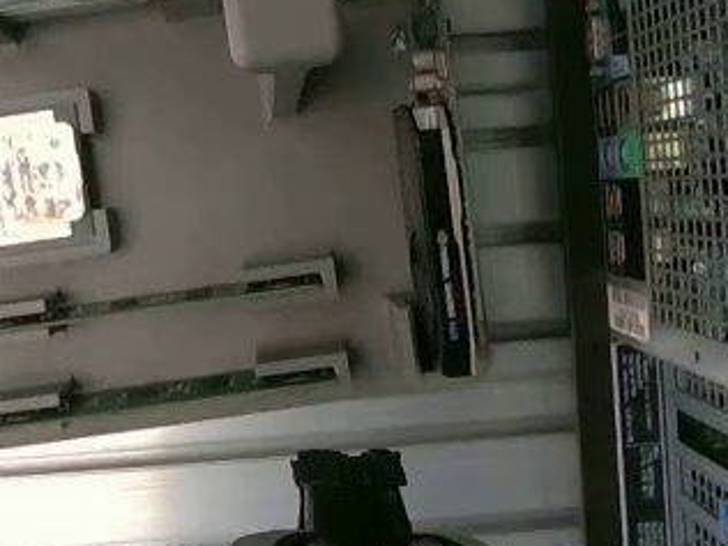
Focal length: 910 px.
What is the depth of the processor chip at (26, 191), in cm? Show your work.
Actual span ≈ 5.0 cm
Opposite edges: (16, 113), (34, 241)
Span in the image = √((34 − 16)² + (241 − 113)²) = 129 px
Distance = focal length × actual span / span in the image = 910 × 5.0 / 129 = 35.3 cm
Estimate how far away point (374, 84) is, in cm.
36.2
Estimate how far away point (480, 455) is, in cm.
37.2
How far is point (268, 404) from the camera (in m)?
0.36
